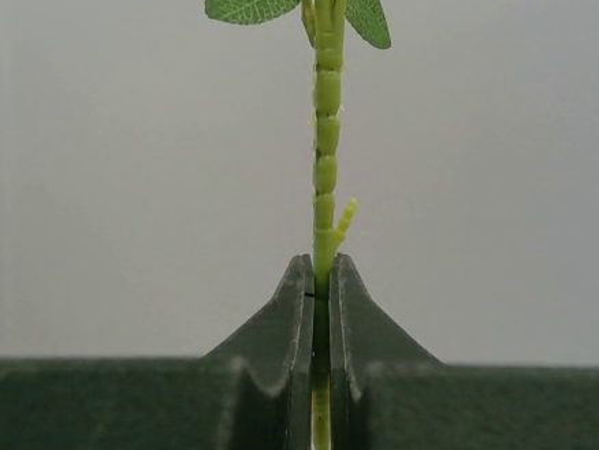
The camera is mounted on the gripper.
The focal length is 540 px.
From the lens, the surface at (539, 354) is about 50.4 centimeters away.
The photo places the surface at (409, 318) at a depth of 52.7 centimeters.
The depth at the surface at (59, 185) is 58.7 centimeters.
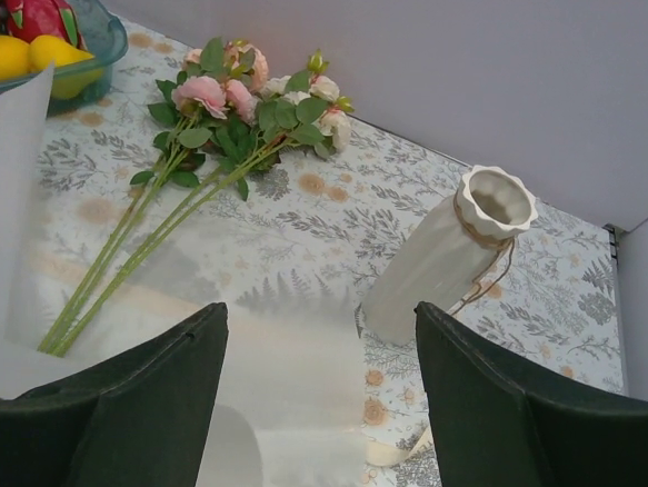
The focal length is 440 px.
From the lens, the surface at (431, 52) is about 65.8 centimeters away.
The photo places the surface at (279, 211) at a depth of 59.9 centimeters.
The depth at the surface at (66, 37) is 60.2 centimeters.
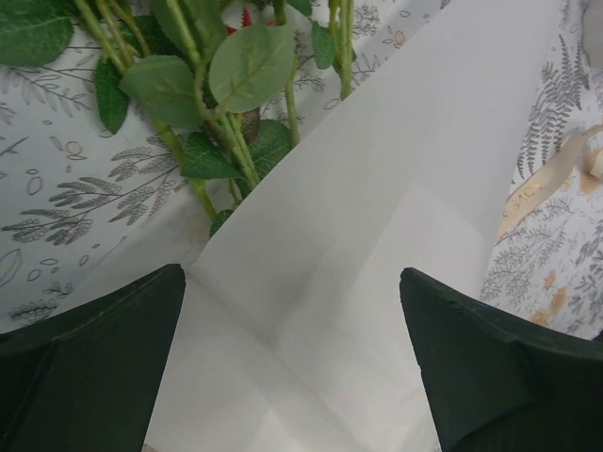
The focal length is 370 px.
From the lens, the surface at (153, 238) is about 19.2 centimeters away.
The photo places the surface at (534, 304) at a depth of 38.1 centimeters.
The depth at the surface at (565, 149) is 34.0 centimeters.
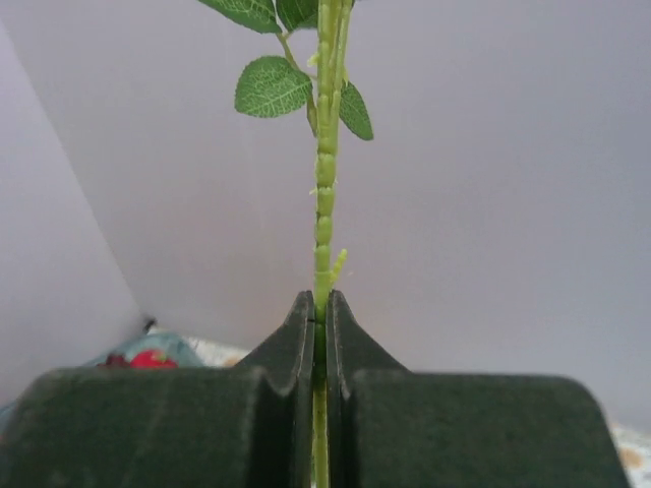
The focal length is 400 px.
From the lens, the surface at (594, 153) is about 42.7 centimeters away.
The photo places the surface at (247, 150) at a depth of 58.4 centimeters.
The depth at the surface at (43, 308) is 71.0 centimeters.
